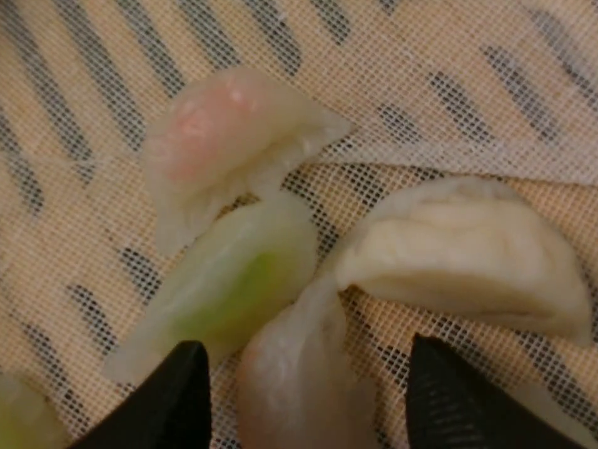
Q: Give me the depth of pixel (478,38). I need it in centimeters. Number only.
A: 13.2
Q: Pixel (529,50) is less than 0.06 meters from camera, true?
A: no
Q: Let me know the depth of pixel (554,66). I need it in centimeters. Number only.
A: 13.0
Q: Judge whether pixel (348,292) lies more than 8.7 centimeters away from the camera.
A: yes
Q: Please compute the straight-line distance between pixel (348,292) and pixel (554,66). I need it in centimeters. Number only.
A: 6.9
